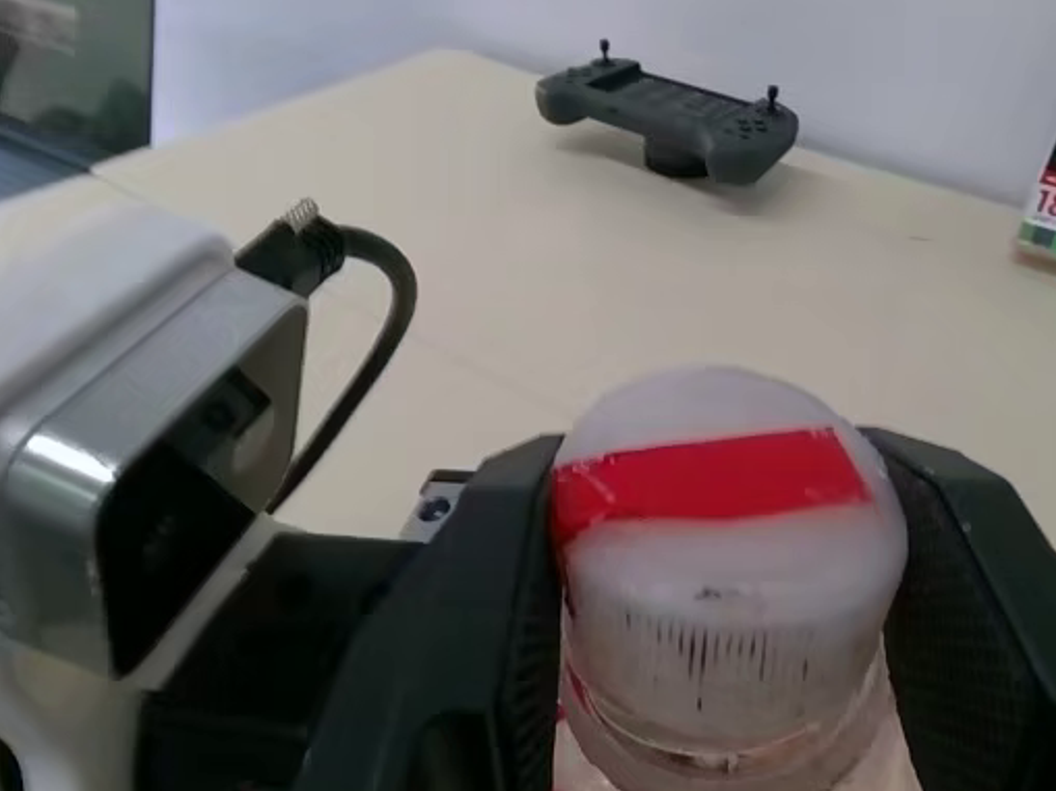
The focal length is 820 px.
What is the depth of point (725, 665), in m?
0.07
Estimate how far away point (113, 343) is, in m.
0.10
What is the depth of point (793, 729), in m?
0.08
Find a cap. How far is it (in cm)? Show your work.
Position in the image: (710, 509)
Edge pixels: (569, 593), (893, 593)
Size in the image = 893 - 569 = 324 px
Real size ≈ 3.0 cm
Depth = focal length * real size / size in the image = 820 * 3.0 / 324 = 7.6 cm
